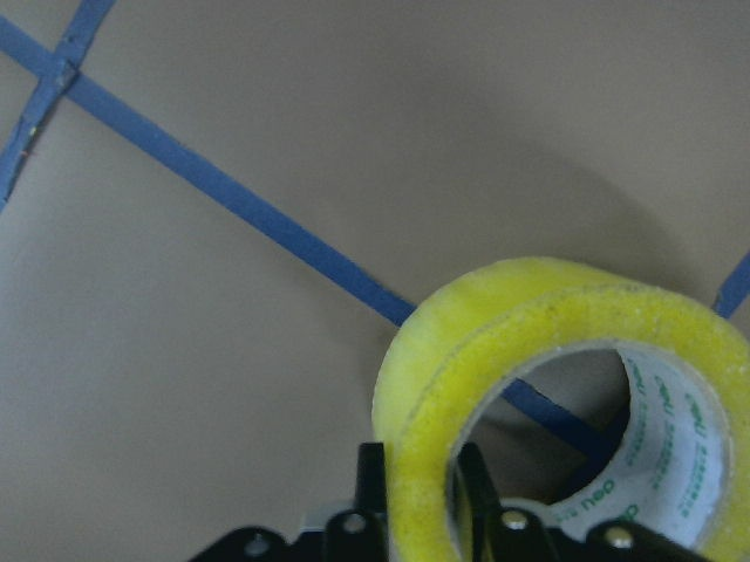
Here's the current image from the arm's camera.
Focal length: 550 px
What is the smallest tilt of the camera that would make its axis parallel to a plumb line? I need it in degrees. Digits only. 9
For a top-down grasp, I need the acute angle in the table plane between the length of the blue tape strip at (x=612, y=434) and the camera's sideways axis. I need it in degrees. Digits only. 58
